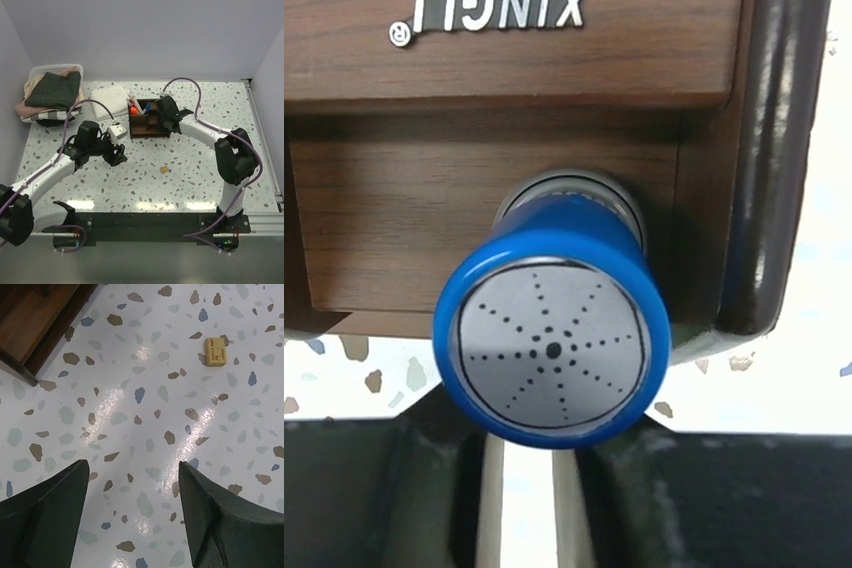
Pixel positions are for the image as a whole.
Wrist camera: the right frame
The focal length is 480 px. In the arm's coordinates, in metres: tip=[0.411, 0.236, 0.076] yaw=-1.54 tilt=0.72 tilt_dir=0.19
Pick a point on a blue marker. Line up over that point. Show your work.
Blue marker: pixel (550, 339)
Going straight down, the gripper lands at: (548, 304)
Offset right in the picture ~ 0.016 m
Offset up in the picture ~ 0.028 m (as if seen from straight overhead; perspective puts the point's pixel below the landing spot)
Picture right, in the arm's axes = (cos(yaw), sin(yaw)) = (cos(-1.54), sin(-1.54)) = (0.031, -1.000)
Picture up, in the arm's axes = (-sin(yaw), cos(yaw)) = (1.000, 0.031)
Move = offset right * picture right + offset up * picture up = 0.016 * (0.031, -1.000) + 0.028 * (1.000, 0.031) = (0.028, -0.015) m
Goal = tip + move = (0.411, 0.236) + (0.028, -0.015) = (0.439, 0.221) m
Distance to move = sqrt(0.028**2 + (-0.015)**2) = 0.032 m
Lined up before moving (within 0.02 m)? 0.032 >= 0.02, so no
